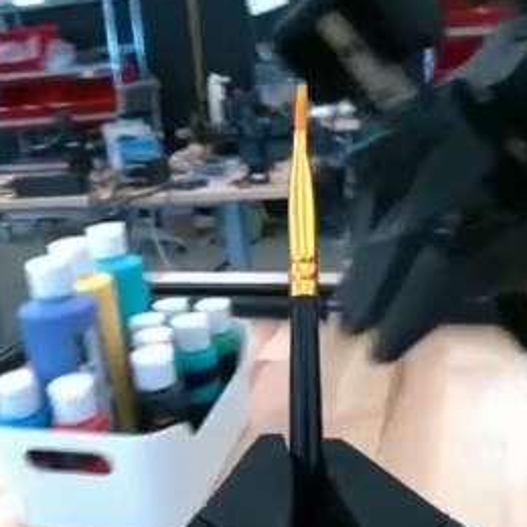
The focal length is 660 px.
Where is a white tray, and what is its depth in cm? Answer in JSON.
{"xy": [132, 503], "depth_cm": 39.7}
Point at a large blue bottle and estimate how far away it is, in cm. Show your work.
Position in the image: (120, 262)
Edge pixels: (102, 223), (140, 313)
Apparent span = √((140 − 102)² + (313 − 223)²) = 98 px
Physical span ≈ 7.4 cm
Distance = focal length × physical span / apparent span = 660 × 7.4 / 98 = 49.8 cm
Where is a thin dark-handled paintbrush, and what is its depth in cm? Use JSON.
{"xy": [313, 483], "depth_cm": 9.5}
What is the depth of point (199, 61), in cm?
428.3
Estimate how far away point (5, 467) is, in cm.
41.1
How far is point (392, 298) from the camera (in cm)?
23.8
